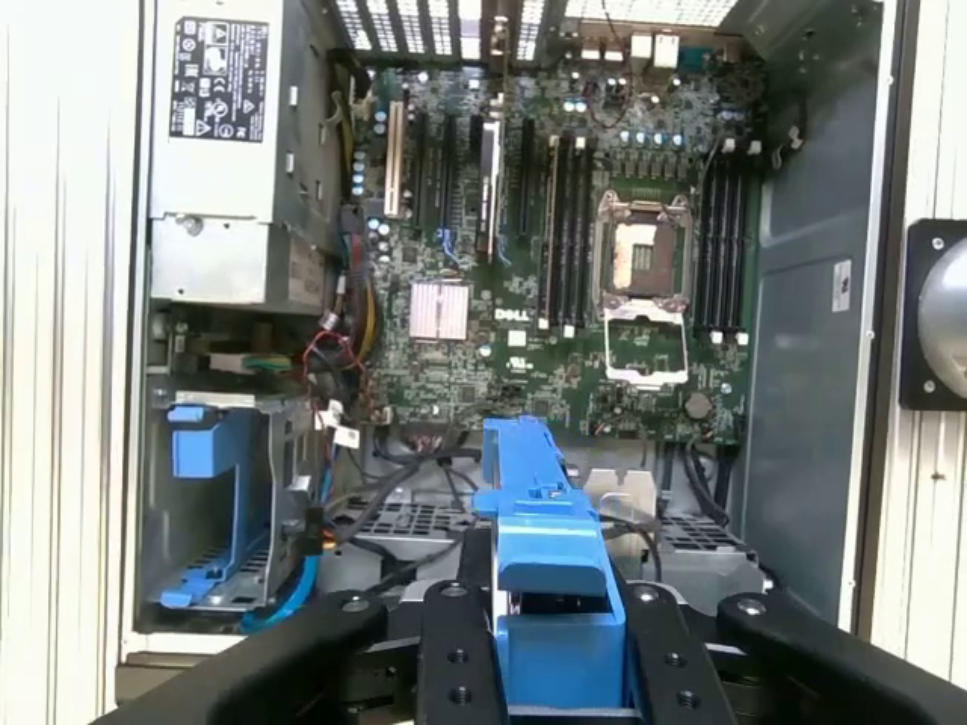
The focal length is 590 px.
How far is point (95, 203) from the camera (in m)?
0.48
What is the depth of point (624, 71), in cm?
45.4
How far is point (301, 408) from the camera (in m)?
0.39
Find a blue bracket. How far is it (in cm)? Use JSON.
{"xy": [562, 660], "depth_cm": 9.5}
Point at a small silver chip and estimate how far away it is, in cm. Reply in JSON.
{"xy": [438, 302], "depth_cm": 45.7}
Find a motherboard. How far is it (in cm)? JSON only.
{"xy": [559, 230], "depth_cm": 46.1}
